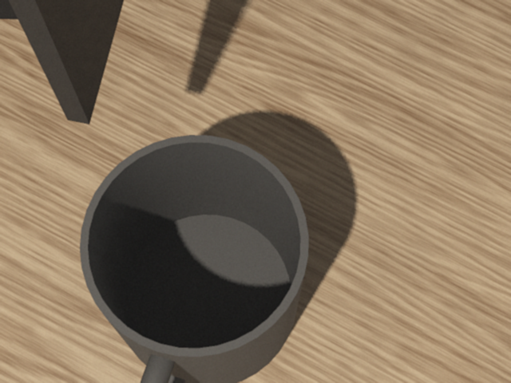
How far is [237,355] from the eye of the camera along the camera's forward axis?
0.372 meters

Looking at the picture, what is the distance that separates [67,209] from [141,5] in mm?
115

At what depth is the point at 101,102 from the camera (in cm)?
49.5

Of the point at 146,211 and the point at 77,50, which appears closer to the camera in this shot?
the point at 77,50

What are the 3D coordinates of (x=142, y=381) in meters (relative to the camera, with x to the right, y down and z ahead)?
(-0.042, 0.070, 0.365)

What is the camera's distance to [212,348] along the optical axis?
0.354m

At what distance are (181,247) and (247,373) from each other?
7.0cm

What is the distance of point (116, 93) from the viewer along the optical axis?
49.6 centimetres

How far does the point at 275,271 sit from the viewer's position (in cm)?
46.4

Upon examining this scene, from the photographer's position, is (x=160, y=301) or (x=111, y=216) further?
(x=160, y=301)

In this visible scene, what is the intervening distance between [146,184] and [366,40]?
161 mm

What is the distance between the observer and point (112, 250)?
42.0 centimetres

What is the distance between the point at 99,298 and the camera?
0.359 metres

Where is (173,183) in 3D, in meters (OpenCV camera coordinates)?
(-0.035, -0.004, 0.419)

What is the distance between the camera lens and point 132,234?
0.442m

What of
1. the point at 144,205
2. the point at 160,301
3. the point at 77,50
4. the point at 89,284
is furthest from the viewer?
the point at 160,301

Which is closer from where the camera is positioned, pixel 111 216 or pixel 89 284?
pixel 89 284

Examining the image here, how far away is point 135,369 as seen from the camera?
1.492ft

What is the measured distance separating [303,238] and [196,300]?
110 mm

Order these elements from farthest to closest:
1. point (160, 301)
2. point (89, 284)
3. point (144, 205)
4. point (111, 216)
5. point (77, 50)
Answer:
point (160, 301), point (144, 205), point (111, 216), point (89, 284), point (77, 50)

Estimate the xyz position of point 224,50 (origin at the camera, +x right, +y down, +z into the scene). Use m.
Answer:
(-0.016, -0.072, 0.503)

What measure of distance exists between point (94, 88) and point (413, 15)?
0.222 meters
